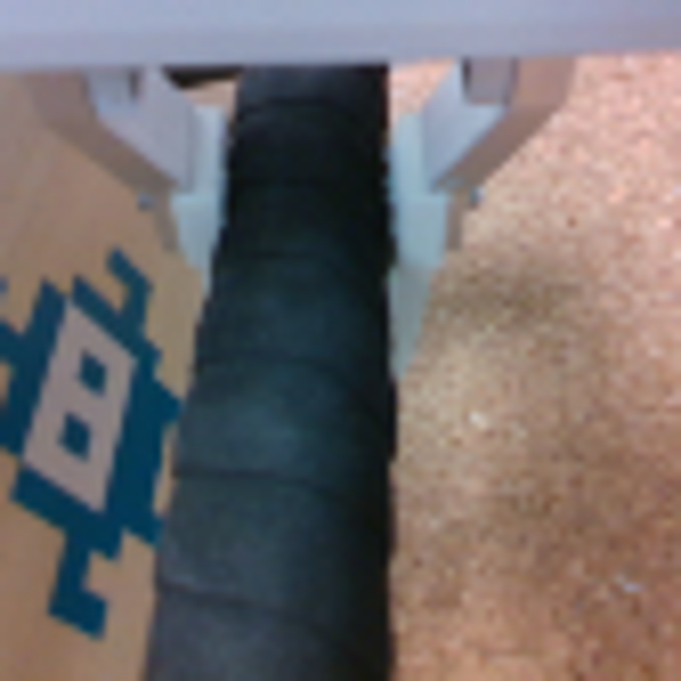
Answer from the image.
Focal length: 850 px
1. Give me the range from the camera to the dark strip at column 304, row 449. No need to be exact. Answer "n/a" if you can't see it.
About 0.12 meters.
2. Distance of the point at column 547, row 328 from the lens? No need to be exact.
About 0.25 meters.
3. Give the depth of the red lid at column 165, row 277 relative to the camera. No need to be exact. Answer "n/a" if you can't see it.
n/a
4. From where this photo was taken, how far away is the point at column 304, row 506? No need to be exact.
About 0.12 meters.
